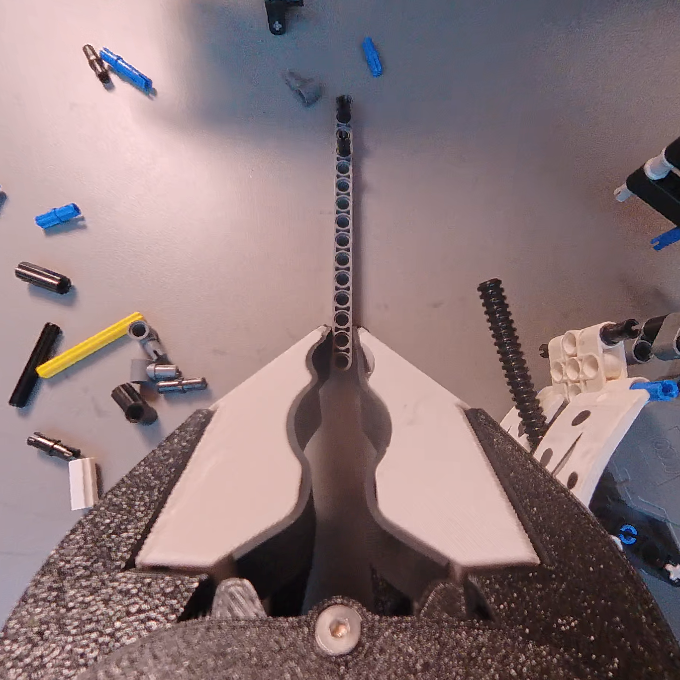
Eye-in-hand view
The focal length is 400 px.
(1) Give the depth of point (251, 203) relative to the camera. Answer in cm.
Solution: ~17.1 centimeters
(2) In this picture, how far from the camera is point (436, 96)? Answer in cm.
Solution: ~19.1 centimeters
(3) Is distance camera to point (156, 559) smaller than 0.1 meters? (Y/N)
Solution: Y
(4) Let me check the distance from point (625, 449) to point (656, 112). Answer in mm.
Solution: ~175 millimeters
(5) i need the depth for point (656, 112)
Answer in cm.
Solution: ~19.3 centimeters
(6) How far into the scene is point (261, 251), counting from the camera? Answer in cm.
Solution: ~16.5 centimeters
